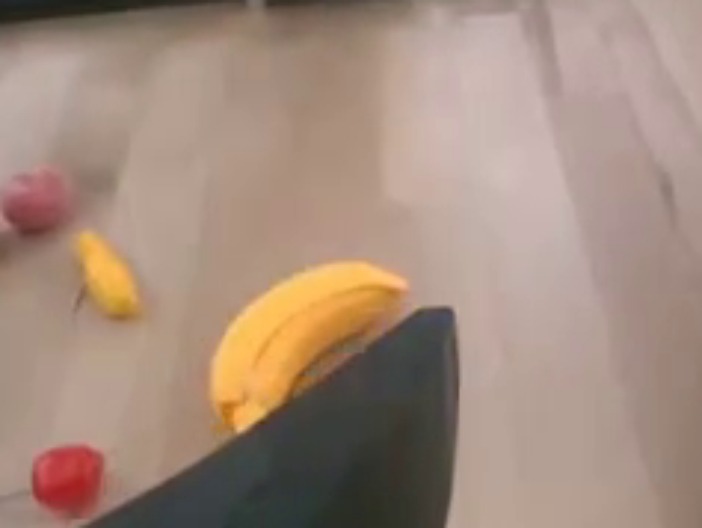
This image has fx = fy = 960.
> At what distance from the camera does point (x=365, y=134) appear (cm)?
55.4 cm.
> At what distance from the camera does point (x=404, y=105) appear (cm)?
57.2 cm.
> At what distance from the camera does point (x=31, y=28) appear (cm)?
71.1 cm.
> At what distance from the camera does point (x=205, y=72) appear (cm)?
63.0 cm.
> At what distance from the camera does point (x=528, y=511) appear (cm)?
35.6 cm.
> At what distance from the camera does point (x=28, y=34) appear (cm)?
70.4 cm.
